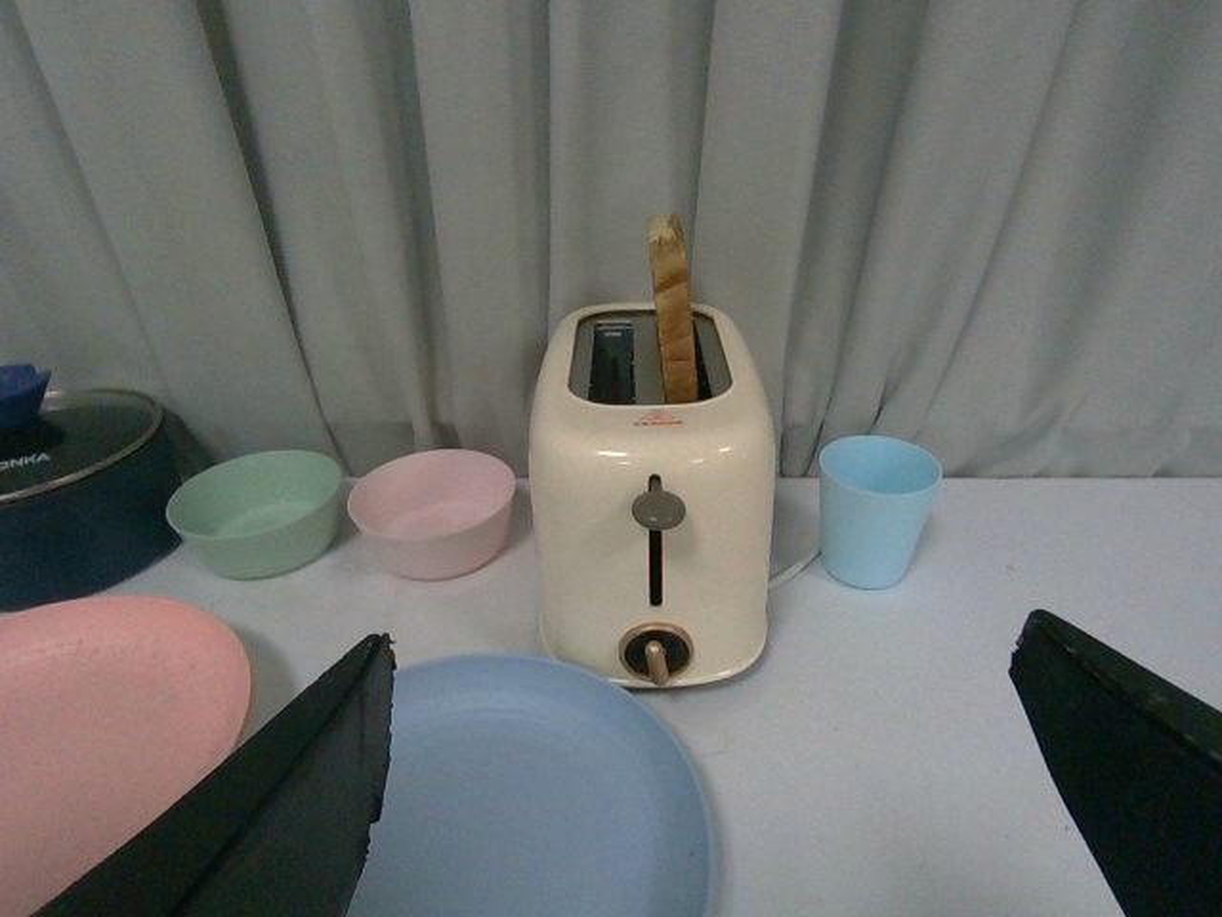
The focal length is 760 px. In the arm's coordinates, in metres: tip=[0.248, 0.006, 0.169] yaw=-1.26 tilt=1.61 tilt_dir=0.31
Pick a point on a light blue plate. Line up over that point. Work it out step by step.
Light blue plate: pixel (537, 784)
Where the gripper would land: below the picture
Offset right in the picture ≈ -0.054 m
Offset up in the picture ≈ 0.184 m
Picture right, in the arm's axes = (cos(yaw), sin(yaw)) = (cos(-1.26), sin(-1.26)) = (0.306, -0.952)
Picture up, in the arm's axes = (-sin(yaw), cos(yaw)) = (0.952, 0.306)
Move = offset right × picture right + offset up × picture up = -0.054 × (0.306, -0.952) + 0.184 × (0.952, 0.306) = (0.159, 0.108) m
Goal = tip + move = (0.248, 0.006) + (0.159, 0.108) = (0.407, 0.114) m
Distance to move = √(0.159² + 0.108²) = 0.192 m
Lined up to begin with (within 0.02 m)? 0.192 ≥ 0.02, so no
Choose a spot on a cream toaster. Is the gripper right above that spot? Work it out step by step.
Cream toaster: pixel (653, 497)
Where the gripper would land: below the picture
Offset right in the picture ≈ 0.006 m
Offset up in the picture ≈ 0.226 m
Picture right, in the arm's axes = (cos(yaw), sin(yaw)) = (cos(-1.26), sin(-1.26)) = (0.306, -0.952)
Picture up, in the arm's axes = (-sin(yaw), cos(yaw)) = (0.952, 0.306)
Move = offset right × picture right + offset up × picture up = 0.006 × (0.306, -0.952) + 0.226 × (0.952, 0.306) = (0.217, 0.063) m
Goal = tip + move = (0.248, 0.006) + (0.217, 0.063) = (0.465, 0.069) m
Distance to move = √(0.217² + 0.063²) = 0.226 m
Lined up (within 0.02 m)? 0.226 ≥ 0.02, so no
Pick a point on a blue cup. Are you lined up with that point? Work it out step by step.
Blue cup: pixel (879, 509)
Where the gripper would land: below the picture
Offset right in the picture ≈ 0.149 m
Offset up in the picture ≈ 0.323 m
Picture right, in the arm's axes = (cos(yaw), sin(yaw)) = (cos(-1.26), sin(-1.26)) = (0.306, -0.952)
Picture up, in the arm's axes = (-sin(yaw), cos(yaw)) = (0.952, 0.306)
Move = offset right × picture right + offset up × picture up = 0.149 × (0.306, -0.952) + 0.323 × (0.952, 0.306) = (0.353, -0.043) m
Goal = tip + move = (0.248, 0.006) + (0.353, -0.043) = (0.601, -0.037) m
Distance to move = √(0.353² + (-0.043)²) = 0.356 m
Lined up (within 0.02 m)? 0.356 ≥ 0.02, so no
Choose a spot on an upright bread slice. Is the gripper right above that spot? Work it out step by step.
Upright bread slice: pixel (673, 316)
Where the gripper would land: below the picture
Offset right in the picture ≈ 0.022 m
Offset up in the picture ≈ 0.329 m
Picture right, in the arm's axes = (cos(yaw), sin(yaw)) = (cos(-1.26), sin(-1.26)) = (0.306, -0.952)
Picture up, in the arm's axes = (-sin(yaw), cos(yaw)) = (0.952, 0.306)
Move = offset right × picture right + offset up × picture up = 0.022 × (0.306, -0.952) + 0.329 × (0.952, 0.306) = (0.320, 0.080) m
Goal = tip + move = (0.248, 0.006) + (0.320, 0.080) = (0.568, 0.086) m
Distance to move = √(0.320² + 0.080²) = 0.330 m
Lined up (within 0.02 m)? 0.330 ≥ 0.02, so no
